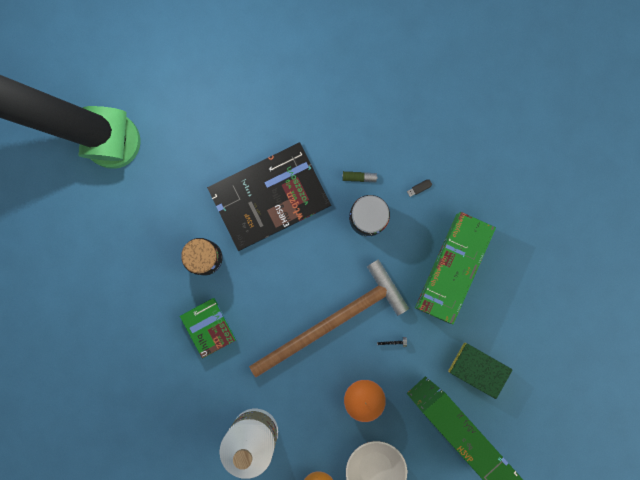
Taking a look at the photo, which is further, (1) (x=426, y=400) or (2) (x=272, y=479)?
(2) (x=272, y=479)

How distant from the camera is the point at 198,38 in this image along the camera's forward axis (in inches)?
75.73

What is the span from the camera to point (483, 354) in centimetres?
185.9

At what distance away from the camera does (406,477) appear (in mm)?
1839

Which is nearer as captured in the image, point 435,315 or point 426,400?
point 426,400

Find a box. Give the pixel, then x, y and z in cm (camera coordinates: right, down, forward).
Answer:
(208, 328), at (-20.9, 16.6, 186.9)

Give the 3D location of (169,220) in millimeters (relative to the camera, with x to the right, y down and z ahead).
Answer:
(-288, -37, 1906)

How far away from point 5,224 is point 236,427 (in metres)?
0.628

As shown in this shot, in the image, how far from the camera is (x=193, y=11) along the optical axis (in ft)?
6.319

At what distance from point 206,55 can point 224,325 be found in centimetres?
52.1

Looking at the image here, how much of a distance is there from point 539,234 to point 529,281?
0.092 m

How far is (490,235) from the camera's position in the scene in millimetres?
1840

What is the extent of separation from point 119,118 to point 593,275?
93.6 centimetres

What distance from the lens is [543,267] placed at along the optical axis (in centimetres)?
190.2

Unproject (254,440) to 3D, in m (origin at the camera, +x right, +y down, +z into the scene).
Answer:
(-0.107, 0.328, 1.627)

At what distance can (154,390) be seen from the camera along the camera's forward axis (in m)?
1.891

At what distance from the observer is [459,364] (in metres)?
1.858
